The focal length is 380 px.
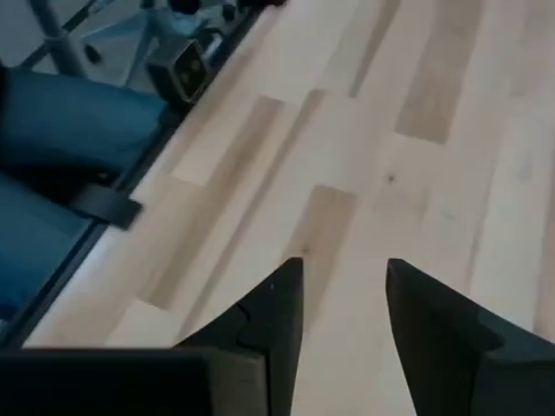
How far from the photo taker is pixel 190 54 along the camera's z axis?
1.118ft

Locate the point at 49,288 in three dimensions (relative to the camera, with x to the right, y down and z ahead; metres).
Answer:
(-0.168, 0.060, 0.293)

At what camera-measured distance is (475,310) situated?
0.070m

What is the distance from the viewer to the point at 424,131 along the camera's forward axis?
0.324 meters

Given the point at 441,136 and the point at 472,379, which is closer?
the point at 472,379

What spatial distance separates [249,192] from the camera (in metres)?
0.315

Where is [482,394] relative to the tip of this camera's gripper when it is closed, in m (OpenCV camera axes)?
(0.011, 0.010, -0.053)

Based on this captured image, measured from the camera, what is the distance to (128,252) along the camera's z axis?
0.300m

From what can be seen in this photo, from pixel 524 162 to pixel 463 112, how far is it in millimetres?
69

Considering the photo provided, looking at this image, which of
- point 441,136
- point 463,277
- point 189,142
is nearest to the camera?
point 463,277

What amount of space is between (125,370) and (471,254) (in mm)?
277

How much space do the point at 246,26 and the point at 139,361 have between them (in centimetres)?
44.2

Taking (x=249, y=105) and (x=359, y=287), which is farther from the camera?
(x=249, y=105)

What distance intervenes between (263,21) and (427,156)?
246 mm

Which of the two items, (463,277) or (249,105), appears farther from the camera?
(249,105)

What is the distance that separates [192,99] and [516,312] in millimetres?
320

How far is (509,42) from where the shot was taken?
14.45 inches

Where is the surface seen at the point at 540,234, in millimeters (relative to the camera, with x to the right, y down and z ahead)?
(198, 20, 266)

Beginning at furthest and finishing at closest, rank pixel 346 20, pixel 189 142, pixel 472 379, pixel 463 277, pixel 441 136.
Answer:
pixel 346 20 > pixel 189 142 > pixel 441 136 > pixel 463 277 > pixel 472 379

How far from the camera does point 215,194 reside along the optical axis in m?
0.317

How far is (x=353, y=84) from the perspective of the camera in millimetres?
361

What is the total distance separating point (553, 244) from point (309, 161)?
19.9 centimetres

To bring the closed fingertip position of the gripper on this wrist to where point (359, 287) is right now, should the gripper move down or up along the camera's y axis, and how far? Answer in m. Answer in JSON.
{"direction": "down", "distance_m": 0.037}

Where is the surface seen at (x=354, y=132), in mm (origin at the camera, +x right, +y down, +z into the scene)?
(69, -68, 332)

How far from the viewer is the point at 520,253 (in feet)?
0.855

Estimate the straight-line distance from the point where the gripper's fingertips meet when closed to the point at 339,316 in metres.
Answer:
0.160

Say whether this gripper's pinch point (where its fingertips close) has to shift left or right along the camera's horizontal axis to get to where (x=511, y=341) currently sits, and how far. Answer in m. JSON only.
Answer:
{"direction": "right", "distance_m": 0.018}
